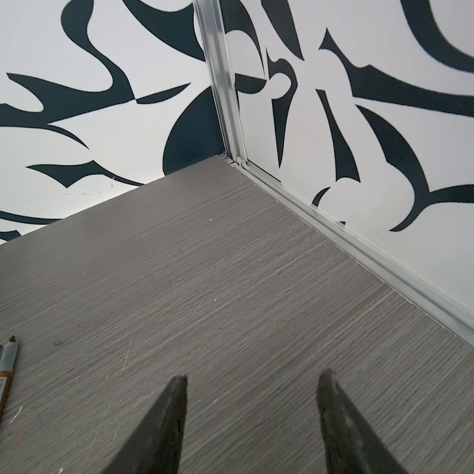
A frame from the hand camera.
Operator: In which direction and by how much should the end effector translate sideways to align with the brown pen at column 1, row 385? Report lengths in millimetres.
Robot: left by 225 mm
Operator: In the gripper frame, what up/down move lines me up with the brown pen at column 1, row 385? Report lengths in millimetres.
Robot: down by 138 mm
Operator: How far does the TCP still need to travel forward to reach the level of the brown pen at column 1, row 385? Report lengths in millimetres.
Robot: approx. 102 mm
